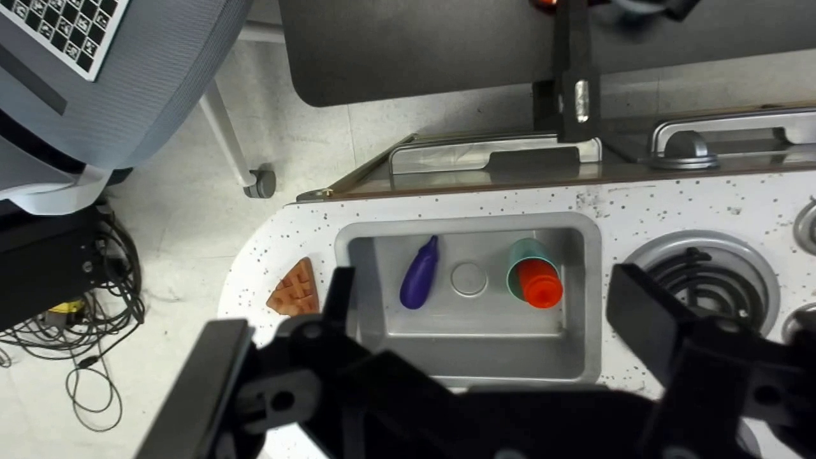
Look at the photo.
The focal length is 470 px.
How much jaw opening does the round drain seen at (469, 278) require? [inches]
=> 1.6 in
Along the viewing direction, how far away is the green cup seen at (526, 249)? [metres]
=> 0.470 m
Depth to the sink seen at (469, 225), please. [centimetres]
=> 44.0 cm
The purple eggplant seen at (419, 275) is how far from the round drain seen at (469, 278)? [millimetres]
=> 58 mm
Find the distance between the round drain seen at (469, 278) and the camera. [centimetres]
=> 53.4 cm
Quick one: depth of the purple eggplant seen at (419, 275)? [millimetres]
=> 526 mm
